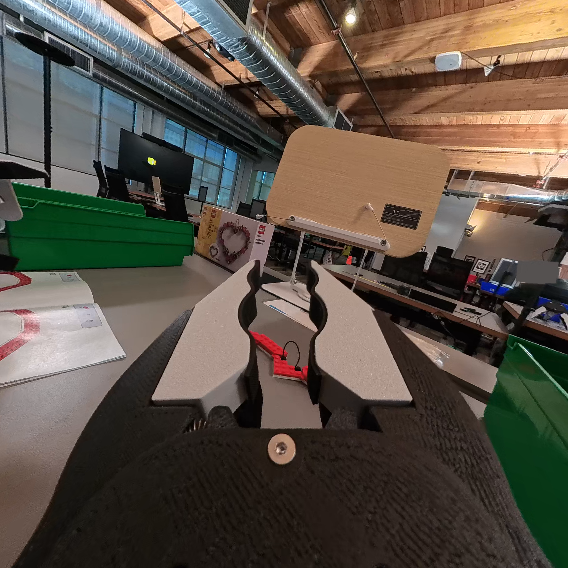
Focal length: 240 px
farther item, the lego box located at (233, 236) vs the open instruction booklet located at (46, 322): lego box
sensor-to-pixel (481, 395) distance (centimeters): 33.5
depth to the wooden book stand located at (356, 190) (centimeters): 50.2
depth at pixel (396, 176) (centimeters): 48.7
